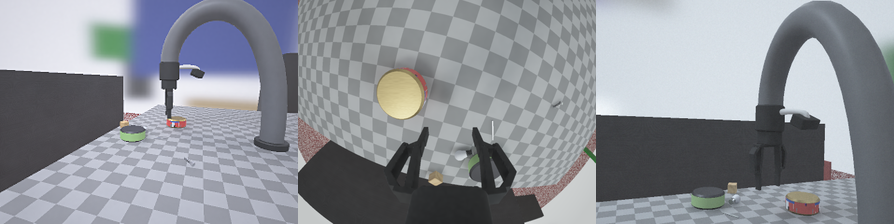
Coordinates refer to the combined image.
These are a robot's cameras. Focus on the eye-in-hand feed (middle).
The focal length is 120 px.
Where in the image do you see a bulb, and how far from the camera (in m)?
(462, 154), 0.244 m

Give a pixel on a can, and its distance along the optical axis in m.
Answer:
(402, 93), 0.179 m

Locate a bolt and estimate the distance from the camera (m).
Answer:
(557, 104), 0.207 m

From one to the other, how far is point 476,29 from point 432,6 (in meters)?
0.085

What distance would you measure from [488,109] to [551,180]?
0.504m

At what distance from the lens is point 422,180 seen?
60.9 cm

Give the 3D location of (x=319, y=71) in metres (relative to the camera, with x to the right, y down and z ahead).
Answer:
(-0.336, -0.106, 0.190)

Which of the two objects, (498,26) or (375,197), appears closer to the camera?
(498,26)

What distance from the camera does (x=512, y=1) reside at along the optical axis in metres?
0.139

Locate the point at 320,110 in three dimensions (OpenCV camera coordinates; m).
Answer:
(-0.375, -0.006, 0.233)

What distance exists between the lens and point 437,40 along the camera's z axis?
0.586 feet

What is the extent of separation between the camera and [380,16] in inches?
6.16

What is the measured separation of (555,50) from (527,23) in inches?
3.43

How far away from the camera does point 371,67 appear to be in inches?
7.66

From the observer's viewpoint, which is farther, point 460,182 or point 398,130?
point 460,182

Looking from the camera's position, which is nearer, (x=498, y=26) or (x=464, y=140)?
(x=498, y=26)

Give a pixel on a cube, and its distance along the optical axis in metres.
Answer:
(435, 178), 0.268 metres

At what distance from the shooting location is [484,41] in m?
0.176

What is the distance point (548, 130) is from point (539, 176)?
222 millimetres

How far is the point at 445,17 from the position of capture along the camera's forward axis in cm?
16.2

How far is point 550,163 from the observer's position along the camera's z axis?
11.60 inches
